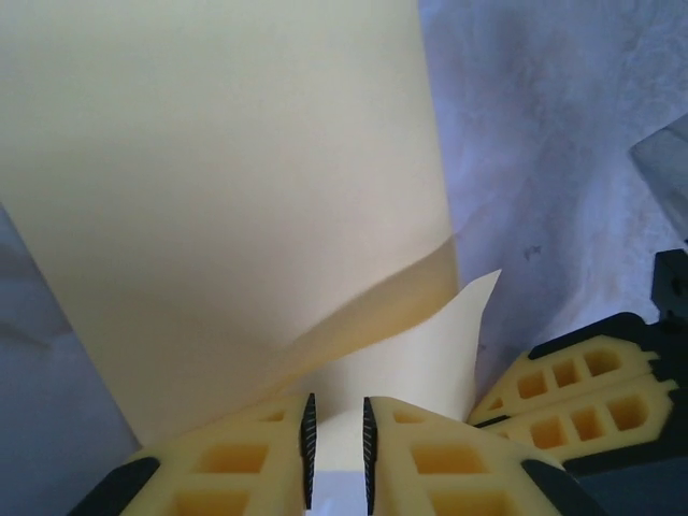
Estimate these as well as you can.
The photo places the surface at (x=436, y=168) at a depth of 12.8 centimetres.
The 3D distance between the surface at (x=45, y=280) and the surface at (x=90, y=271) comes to 0.6 centimetres.
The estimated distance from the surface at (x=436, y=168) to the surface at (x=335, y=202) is 4.2 centimetres.
